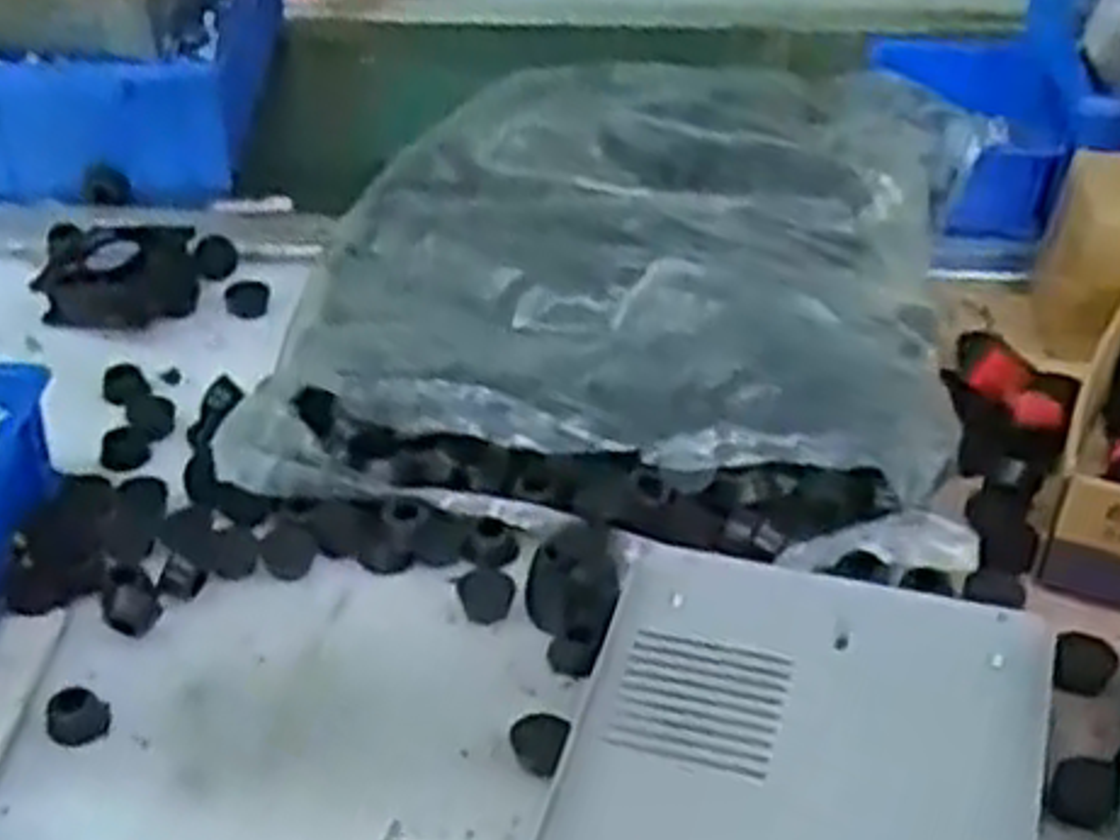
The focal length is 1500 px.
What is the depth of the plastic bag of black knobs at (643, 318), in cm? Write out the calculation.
Opposite edges: (214, 461), (967, 536)
Actual size ~ 37.6 cm
Apparent size = sqrt((967 - 214)**2 + (536 - 461)**2) = 757 px
Distance = focal length * actual size / apparent size = 1500 * 37.6 / 757 = 74.5 cm
